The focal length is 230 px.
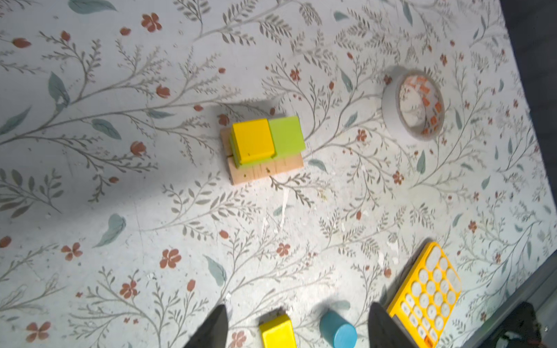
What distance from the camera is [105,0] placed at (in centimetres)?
22.0

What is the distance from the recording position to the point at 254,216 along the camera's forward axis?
0.774 ft

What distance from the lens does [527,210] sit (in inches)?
15.10

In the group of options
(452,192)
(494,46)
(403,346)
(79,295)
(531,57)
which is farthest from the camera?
(531,57)

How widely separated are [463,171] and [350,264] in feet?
0.801

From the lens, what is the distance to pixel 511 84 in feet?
1.343

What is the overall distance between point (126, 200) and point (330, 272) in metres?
0.210

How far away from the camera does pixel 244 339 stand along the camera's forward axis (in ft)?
0.719

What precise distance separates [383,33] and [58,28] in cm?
35.0

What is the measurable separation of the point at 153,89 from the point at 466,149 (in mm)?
435

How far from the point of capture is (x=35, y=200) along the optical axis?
7.43 inches

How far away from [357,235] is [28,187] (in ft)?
0.983

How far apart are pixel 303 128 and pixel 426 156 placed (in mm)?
194

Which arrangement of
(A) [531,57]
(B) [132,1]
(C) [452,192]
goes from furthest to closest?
(A) [531,57]
(C) [452,192]
(B) [132,1]

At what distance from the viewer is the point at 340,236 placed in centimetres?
26.3

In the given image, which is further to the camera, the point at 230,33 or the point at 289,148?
the point at 230,33

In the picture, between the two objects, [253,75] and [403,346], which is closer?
[403,346]

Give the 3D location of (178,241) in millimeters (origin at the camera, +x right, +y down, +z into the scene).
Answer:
(-88, 57, 213)

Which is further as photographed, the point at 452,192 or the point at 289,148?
the point at 452,192

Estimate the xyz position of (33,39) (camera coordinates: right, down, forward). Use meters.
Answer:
(-0.189, -0.097, 0.202)

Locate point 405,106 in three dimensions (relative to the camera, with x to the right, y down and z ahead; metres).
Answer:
(0.181, -0.088, 0.317)

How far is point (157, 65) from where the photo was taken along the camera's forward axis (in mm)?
226

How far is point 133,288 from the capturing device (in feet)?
0.653
